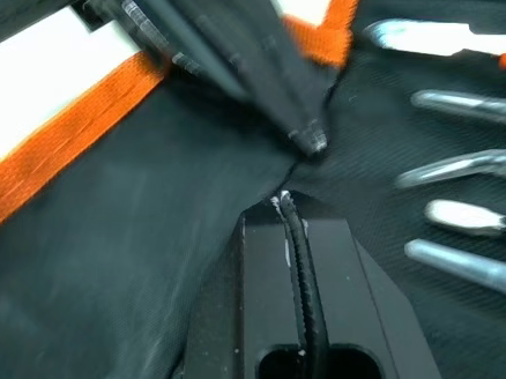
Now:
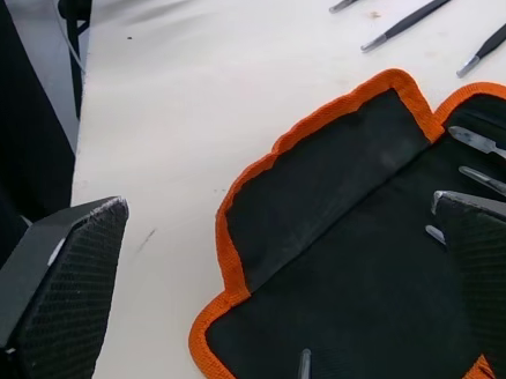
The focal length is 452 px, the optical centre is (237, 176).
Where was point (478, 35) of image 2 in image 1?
out of view
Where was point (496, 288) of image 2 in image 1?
on the gripper
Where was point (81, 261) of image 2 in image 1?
on the gripper
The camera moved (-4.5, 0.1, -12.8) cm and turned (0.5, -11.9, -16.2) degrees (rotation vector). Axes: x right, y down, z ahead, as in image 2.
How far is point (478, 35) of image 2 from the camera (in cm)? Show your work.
In image 1: out of view, so can't triangulate
Estimated depth ≈ 29.7 cm
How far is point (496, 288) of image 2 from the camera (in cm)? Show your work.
In image 1: it moves with the camera, so can't triangulate
Estimated depth ≈ 8.0 cm
